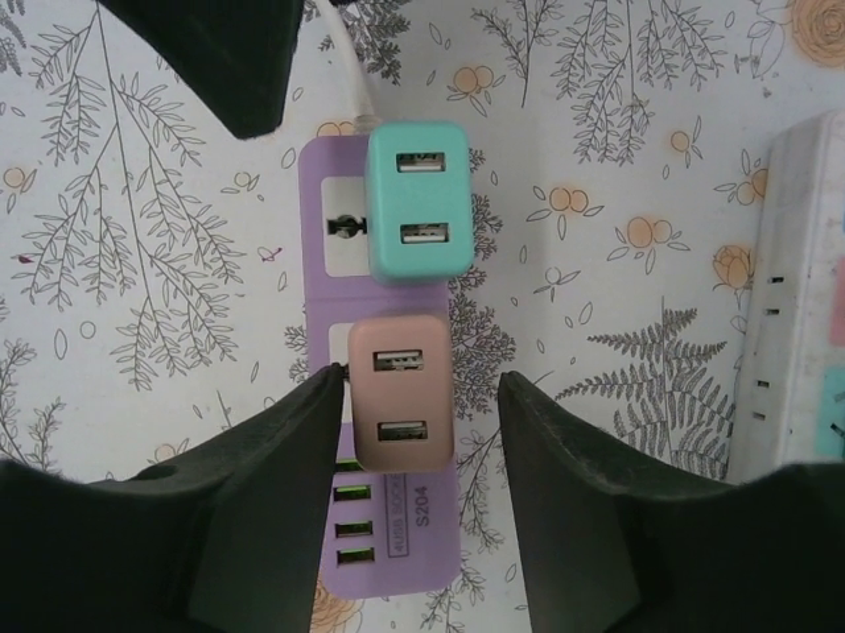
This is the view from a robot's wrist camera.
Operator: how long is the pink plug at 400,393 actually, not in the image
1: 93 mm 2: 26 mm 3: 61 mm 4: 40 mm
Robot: 4
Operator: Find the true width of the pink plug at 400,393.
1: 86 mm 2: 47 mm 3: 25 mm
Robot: 3
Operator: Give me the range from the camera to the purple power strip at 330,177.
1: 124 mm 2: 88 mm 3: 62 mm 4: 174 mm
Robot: 4
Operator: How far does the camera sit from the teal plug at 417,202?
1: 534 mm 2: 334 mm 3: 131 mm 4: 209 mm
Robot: 3
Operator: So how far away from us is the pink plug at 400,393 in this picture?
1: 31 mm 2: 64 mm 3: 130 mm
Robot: 3
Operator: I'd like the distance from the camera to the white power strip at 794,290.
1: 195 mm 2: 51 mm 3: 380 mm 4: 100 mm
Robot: 1
